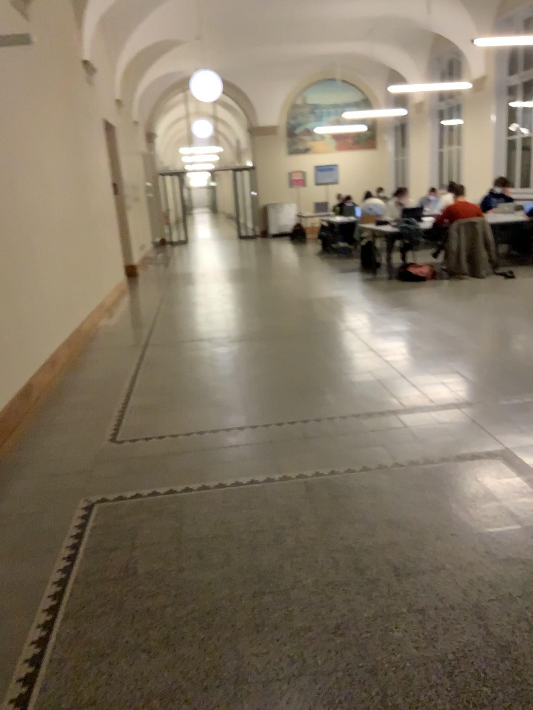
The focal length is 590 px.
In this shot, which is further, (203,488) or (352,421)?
(352,421)

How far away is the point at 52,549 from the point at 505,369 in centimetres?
341

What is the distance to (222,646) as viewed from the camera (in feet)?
6.27

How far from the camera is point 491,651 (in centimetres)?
181

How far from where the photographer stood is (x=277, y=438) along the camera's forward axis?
350 centimetres

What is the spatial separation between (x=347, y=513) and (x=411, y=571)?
0.49 m

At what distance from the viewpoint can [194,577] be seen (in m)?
2.27

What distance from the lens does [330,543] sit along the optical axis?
2.42 metres

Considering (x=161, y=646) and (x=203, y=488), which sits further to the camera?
(x=203, y=488)

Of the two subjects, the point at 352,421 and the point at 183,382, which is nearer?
the point at 352,421

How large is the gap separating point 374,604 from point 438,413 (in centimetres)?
187

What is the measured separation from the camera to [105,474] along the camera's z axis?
3.19 metres

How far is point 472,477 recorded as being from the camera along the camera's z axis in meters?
2.89

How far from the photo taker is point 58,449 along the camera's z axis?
3557mm

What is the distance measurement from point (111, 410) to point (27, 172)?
182cm

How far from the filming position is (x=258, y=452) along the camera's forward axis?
334 cm

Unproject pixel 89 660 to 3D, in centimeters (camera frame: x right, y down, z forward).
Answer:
(-56, 100, 190)

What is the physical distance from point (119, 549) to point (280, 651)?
90 cm

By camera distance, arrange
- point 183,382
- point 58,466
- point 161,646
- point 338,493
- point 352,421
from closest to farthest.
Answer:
1. point 161,646
2. point 338,493
3. point 58,466
4. point 352,421
5. point 183,382

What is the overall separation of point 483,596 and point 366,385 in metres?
2.33

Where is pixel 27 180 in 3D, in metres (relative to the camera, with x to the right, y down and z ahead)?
(-1.71, -1.20, 4.28)

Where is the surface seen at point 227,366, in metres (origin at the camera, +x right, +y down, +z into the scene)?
(-0.31, 0.16, 4.95)

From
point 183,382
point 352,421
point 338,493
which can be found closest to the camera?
point 338,493
